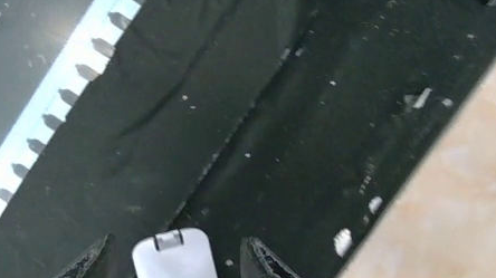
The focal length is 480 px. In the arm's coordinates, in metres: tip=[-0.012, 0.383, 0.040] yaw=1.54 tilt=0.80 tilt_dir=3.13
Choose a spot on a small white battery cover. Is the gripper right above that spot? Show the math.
Small white battery cover: pixel (175, 271)
Where the gripper would land: (180, 238)
Gap right in the picture ~ -0.002 m
Gap up in the picture ~ -0.012 m
Picture right, in the arm's axes = (cos(yaw), sin(yaw)) = (cos(1.54), sin(1.54)) = (0.031, 1.000)
Picture up, in the arm's axes = (-sin(yaw), cos(yaw)) = (-1.000, 0.031)
Move = gap right * picture right + gap up * picture up = -0.002 * (0.031, 1.000) + (-0.012) * (-1.000, 0.031) = (0.012, -0.002) m
Target = tip + move = (-0.012, 0.383) + (0.012, -0.002) = (0.000, 0.381) m
Distance to move = sqrt(0.012**2 + (-0.002)**2) = 0.012 m
Lined up (within 0.02 m)? 0.012 < 0.02, so yes
